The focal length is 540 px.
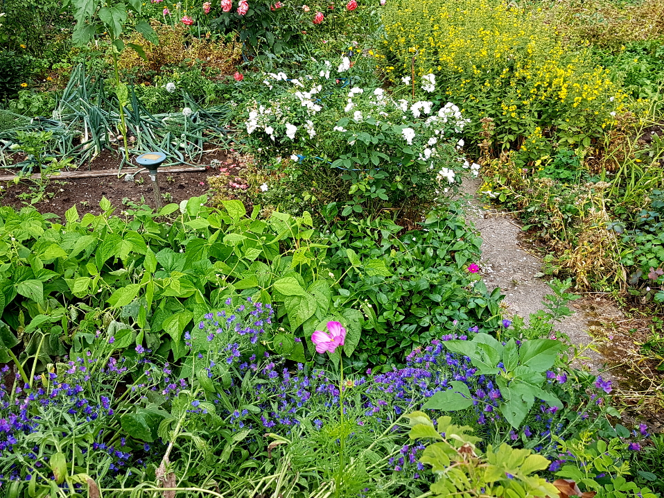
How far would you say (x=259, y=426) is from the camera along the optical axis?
1.79 meters

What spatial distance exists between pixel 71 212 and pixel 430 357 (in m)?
1.73

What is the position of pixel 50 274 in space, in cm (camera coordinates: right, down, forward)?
(-112, 10, 210)

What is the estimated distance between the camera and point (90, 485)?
1.34 m

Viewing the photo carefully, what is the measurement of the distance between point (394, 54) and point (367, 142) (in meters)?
3.48

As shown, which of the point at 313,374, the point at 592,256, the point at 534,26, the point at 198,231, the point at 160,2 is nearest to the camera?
the point at 313,374

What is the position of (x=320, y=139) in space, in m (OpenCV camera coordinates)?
(-0.07, -0.64, 3.15)

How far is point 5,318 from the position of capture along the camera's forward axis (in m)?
2.07

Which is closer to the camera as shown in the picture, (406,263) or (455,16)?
(406,263)

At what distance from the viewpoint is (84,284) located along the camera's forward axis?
204 centimetres

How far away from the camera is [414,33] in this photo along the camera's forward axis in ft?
18.3

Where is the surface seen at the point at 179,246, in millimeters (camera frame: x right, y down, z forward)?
(-685, -11, 2387)

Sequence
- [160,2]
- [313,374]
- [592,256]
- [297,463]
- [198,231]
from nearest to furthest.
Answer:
[297,463] → [313,374] → [198,231] → [592,256] → [160,2]

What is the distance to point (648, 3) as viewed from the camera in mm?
6984

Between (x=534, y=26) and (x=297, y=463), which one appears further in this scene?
(x=534, y=26)

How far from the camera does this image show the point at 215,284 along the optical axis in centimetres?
221

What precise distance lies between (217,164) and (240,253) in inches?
75.1

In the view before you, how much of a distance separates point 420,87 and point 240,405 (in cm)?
383

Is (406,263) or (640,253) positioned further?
(640,253)

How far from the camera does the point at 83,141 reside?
4131 mm

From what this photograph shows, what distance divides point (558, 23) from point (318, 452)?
6.25 m

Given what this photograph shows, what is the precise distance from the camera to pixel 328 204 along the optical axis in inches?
109

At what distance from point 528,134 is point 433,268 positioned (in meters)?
2.29
